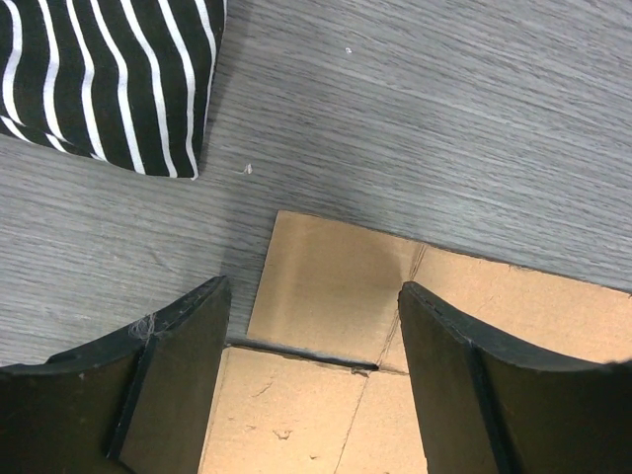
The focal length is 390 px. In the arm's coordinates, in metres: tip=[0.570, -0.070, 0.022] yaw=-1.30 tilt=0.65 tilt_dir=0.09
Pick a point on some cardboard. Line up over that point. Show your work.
Cardboard: pixel (288, 415)
Where the gripper would land: (309, 278)
Error right in the image ≈ -0.008 m
Error up in the image ≈ -0.064 m
Image right, in the arm's axes = (cos(yaw), sin(yaw)) = (cos(-1.30), sin(-1.30)) = (0.267, -0.964)
Image up, in the arm's axes = (-sin(yaw), cos(yaw)) = (0.964, 0.267)
Move = error right · image right + error up · image up = -0.008 · (0.267, -0.964) + (-0.064) · (0.964, 0.267) = (-0.064, -0.009) m
Target = tip + move = (0.570, -0.070) + (-0.064, -0.009) = (0.506, -0.079) m
Length of the move = √((-0.064)² + (-0.009)²) = 0.065 m
Lined up before moving (within 0.02 m)? 0.065 ≥ 0.02, so no
